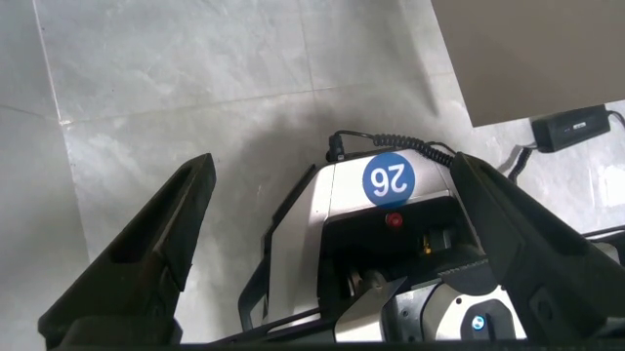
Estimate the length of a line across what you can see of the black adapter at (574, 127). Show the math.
True size ≈ 21.7 cm
Endpoints: (535, 138), (608, 119)
Size in pixels = √((608 − 535)² + (138 − 119)²) = 75 px
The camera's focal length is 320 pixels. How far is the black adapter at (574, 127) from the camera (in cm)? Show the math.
Depth = focal length × true size / size in pixels = 320 × 21.7 / 75 = 92.6 cm
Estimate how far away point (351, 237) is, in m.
0.552
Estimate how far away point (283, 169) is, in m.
0.788
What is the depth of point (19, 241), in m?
0.527
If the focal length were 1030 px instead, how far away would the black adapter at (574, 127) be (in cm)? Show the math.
Depth = focal length × true size / size in pixels = 1030 × 21.7 / 75 = 298.0 cm
